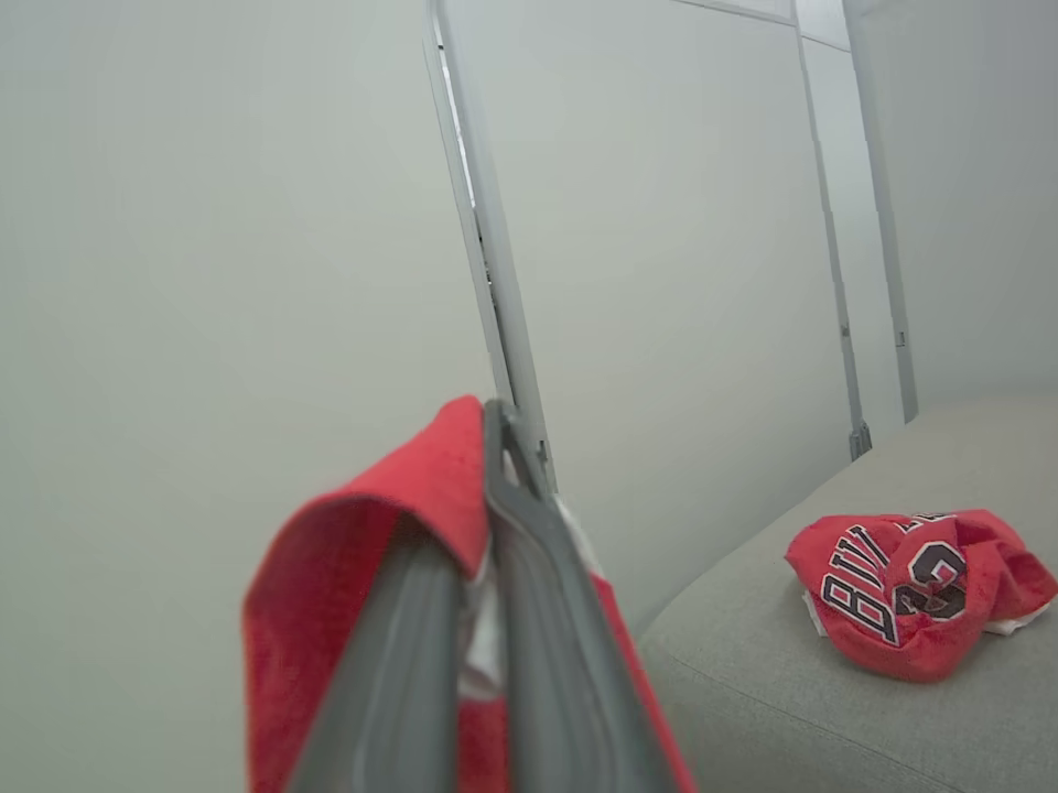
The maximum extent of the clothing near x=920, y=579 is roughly 17.6 cm.
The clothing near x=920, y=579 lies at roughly 41.7 cm from the camera.
